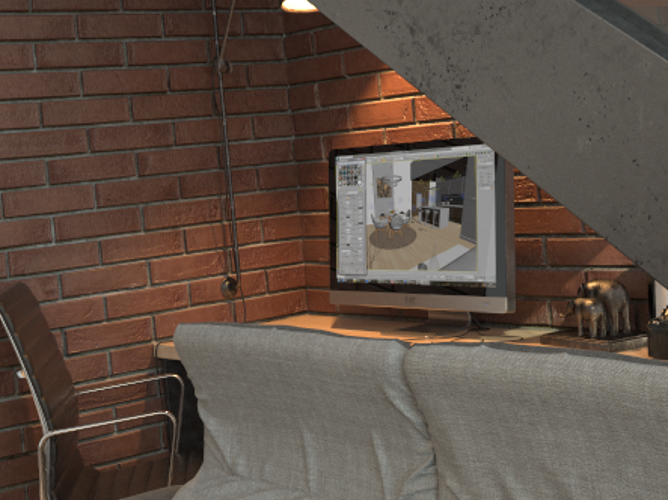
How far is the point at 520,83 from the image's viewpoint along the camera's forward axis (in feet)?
6.48

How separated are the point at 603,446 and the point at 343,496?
0.59 m

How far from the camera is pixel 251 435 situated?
2.44 metres

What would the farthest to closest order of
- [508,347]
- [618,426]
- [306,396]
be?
1. [306,396]
2. [508,347]
3. [618,426]

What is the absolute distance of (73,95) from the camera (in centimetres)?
386

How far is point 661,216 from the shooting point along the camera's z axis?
181cm

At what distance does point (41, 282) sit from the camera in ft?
12.4

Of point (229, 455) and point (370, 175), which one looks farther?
point (370, 175)

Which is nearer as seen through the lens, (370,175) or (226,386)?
(226,386)

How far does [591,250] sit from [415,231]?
504mm

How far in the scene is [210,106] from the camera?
13.6ft

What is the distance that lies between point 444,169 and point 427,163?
0.07 meters

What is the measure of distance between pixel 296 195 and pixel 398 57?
2.22 meters

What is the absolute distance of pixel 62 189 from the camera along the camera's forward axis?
3.83m

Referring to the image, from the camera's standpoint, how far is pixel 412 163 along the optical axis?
372cm

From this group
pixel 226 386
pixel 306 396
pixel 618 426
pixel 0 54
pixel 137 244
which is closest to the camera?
pixel 618 426

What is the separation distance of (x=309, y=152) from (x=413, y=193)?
0.68 metres

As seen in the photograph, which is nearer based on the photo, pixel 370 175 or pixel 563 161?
pixel 563 161

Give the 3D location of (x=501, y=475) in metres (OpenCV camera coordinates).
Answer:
(0.24, 0.32, 1.94)

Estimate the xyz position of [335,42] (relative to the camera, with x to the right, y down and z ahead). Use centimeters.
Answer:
(0, -65, 414)

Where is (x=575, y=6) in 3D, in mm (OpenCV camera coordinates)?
(338, -342, 1879)

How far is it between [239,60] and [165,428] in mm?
1177

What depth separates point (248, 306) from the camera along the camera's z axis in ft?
14.0
